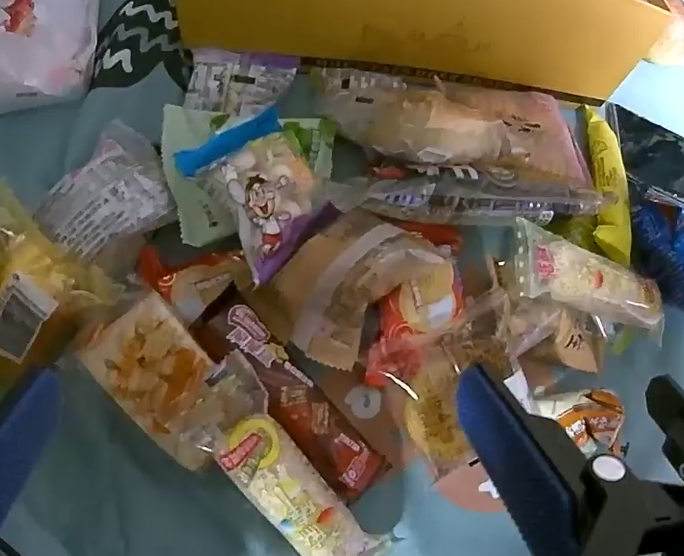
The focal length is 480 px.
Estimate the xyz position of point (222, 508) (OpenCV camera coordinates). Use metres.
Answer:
(-0.055, 0.117, 0.218)

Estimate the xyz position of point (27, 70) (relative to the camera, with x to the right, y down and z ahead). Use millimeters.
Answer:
(-200, -133, 242)

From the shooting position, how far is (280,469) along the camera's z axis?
0.197 metres

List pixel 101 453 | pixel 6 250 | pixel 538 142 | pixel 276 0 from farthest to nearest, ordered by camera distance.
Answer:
1. pixel 538 142
2. pixel 276 0
3. pixel 101 453
4. pixel 6 250

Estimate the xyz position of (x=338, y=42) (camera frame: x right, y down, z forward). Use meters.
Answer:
(0.002, -0.146, 0.278)

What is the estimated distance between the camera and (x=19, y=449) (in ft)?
0.246

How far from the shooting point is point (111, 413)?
0.221 metres

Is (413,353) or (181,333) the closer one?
(181,333)

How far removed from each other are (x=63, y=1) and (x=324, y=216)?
23.9cm

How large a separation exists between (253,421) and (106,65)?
25.5 centimetres

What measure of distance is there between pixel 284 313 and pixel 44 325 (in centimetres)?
10.9

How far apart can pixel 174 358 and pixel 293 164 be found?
0.108m

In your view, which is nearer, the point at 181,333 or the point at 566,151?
the point at 181,333

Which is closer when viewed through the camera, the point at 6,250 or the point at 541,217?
the point at 6,250

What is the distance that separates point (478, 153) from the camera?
247mm

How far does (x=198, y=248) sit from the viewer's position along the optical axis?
0.259 meters

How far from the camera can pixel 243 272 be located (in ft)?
0.784

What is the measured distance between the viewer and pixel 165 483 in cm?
21.6

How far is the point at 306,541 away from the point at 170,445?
0.077m

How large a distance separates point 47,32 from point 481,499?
1.297 ft

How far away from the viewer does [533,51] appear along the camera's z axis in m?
0.282

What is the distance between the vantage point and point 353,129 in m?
0.252

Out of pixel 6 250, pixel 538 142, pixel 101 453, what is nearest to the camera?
pixel 6 250
